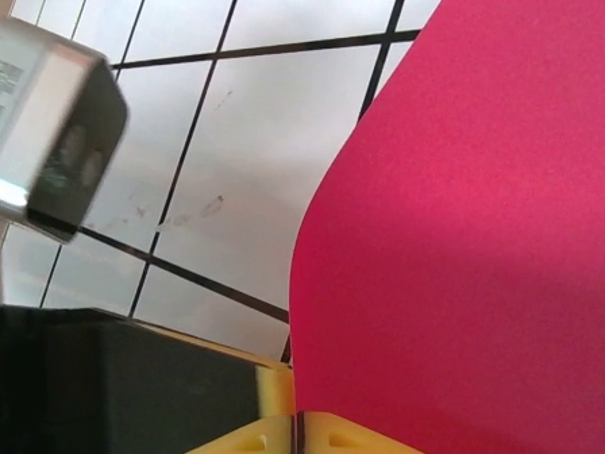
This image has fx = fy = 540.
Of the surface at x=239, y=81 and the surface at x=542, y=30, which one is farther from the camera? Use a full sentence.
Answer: Between the surface at x=542, y=30 and the surface at x=239, y=81, the object deeper in the scene is the surface at x=239, y=81.
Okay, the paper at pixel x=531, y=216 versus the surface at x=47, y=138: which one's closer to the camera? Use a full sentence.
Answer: Checking the paper at pixel x=531, y=216 against the surface at x=47, y=138, the one with less depth is the surface at x=47, y=138.
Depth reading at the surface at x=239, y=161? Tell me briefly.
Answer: The depth of the surface at x=239, y=161 is 22.0cm.
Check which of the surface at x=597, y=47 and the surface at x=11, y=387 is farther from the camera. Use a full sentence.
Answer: Out of the surface at x=597, y=47 and the surface at x=11, y=387, the one further from the camera is the surface at x=597, y=47.
